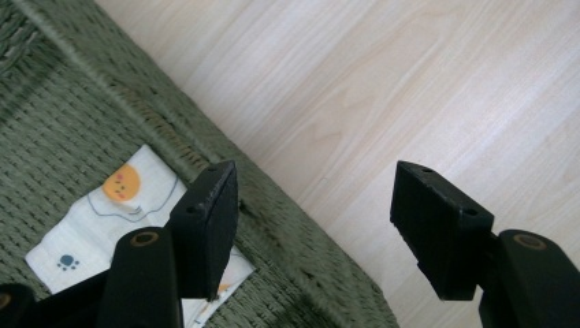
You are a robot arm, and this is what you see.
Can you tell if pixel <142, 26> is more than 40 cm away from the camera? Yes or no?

no

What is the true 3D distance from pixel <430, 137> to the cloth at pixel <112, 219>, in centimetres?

distance from pixel <430, 137> to the cloth at pixel <112, 219> is roughly 27.7 cm

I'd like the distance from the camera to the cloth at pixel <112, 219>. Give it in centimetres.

Measured from the camera, the cloth at pixel <112, 219> is 24.7 cm away.

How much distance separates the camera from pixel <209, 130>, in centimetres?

Measured from the camera, pixel <209, 130> is 22.8 cm away.

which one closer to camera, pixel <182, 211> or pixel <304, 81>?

Of pixel <182, 211> and pixel <304, 81>, the one in front from the camera's view is pixel <182, 211>.

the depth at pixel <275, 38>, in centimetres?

The distance between the lens and pixel <275, 38> is 25.4 cm.

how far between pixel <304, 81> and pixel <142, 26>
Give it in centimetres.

A string stretched from pixel <304, 81> to pixel <142, 26> would measure 15.1 cm.

